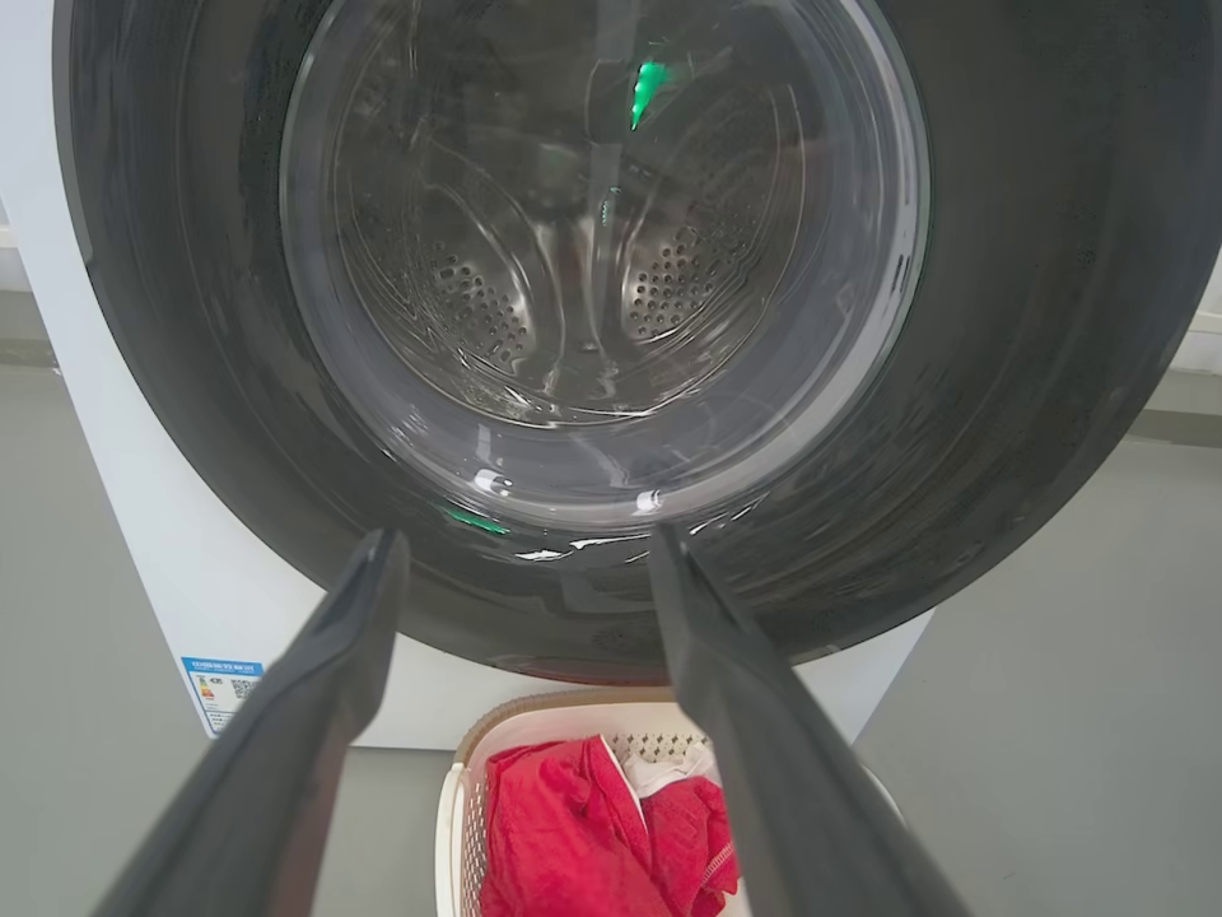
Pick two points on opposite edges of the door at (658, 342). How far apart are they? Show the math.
Real span: about 50.0 cm
Edge pixels: (117, 342), (1181, 342)
Span in pixels = 1181 - 117 = 1064 px
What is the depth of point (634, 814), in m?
0.43
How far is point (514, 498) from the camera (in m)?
0.41
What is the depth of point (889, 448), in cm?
34.2
